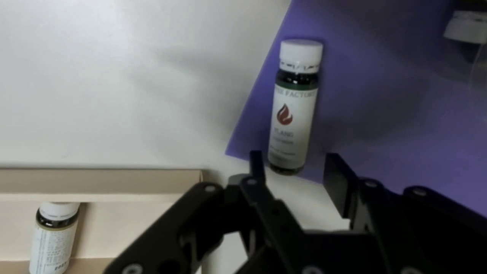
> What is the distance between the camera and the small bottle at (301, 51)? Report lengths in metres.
0.146 metres
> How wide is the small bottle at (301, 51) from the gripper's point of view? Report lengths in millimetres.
24 millimetres
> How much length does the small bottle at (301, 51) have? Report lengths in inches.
3.2 inches
